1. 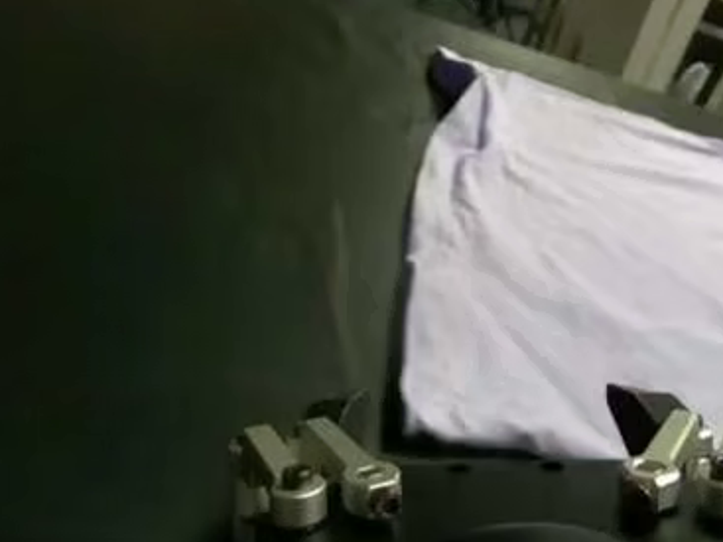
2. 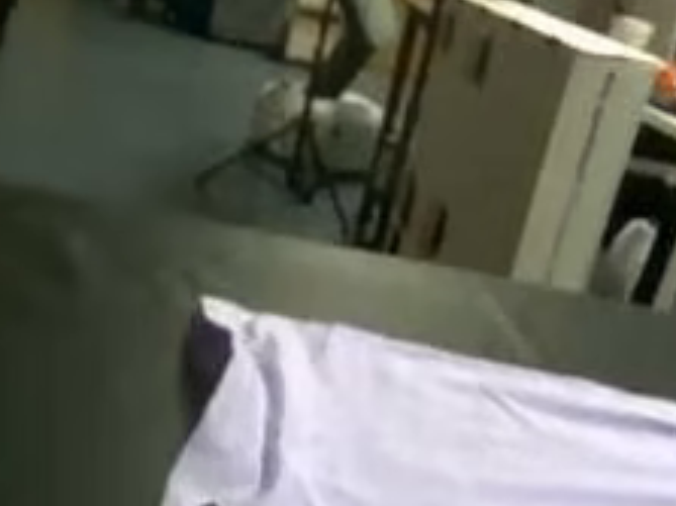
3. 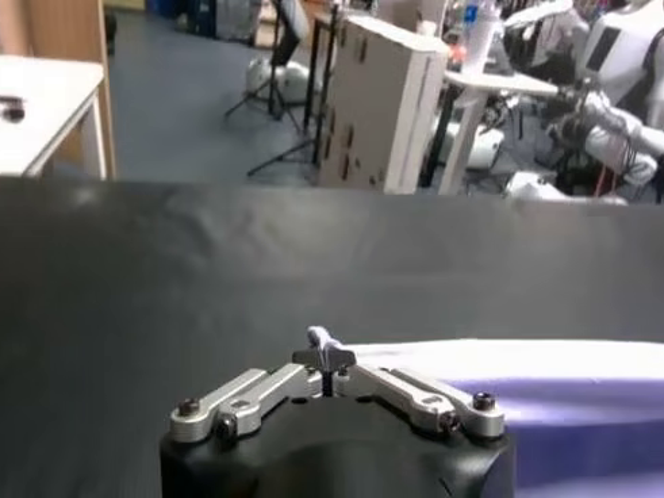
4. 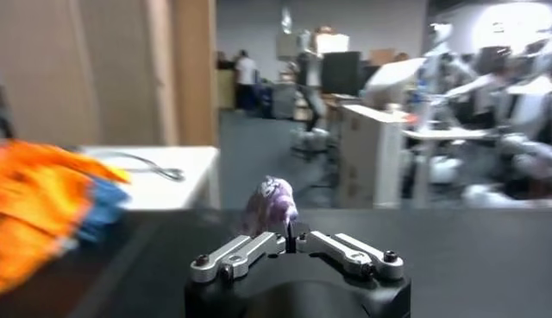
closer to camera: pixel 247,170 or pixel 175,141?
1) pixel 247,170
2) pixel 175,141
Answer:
2
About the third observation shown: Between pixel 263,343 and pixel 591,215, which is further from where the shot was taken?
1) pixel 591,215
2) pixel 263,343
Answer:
1
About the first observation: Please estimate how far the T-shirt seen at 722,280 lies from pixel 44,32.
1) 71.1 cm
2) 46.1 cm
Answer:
2
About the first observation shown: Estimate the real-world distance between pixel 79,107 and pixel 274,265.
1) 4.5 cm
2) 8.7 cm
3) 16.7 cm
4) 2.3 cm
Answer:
3
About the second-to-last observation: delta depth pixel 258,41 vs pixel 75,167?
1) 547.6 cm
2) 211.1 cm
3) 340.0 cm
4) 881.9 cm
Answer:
3
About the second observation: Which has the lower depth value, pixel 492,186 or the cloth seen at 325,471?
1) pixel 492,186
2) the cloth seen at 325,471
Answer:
2
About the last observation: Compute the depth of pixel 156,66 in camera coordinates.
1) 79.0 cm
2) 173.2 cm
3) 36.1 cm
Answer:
2
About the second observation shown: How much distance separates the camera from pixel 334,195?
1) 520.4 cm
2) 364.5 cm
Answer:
2
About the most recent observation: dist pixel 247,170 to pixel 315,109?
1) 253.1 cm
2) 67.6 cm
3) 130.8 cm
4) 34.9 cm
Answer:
3
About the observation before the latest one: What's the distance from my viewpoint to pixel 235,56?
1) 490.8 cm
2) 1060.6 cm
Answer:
1
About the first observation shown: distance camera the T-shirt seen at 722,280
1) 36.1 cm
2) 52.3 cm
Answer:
1
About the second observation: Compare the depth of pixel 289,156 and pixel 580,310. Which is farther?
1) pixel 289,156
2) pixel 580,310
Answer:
1
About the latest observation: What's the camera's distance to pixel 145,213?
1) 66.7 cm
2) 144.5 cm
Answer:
1
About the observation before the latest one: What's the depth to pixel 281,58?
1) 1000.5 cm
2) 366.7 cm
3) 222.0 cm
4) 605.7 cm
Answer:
2
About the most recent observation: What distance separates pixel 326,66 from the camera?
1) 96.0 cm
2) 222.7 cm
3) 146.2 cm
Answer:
2
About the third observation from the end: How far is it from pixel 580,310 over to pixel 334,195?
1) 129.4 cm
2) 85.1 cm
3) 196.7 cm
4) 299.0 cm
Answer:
4
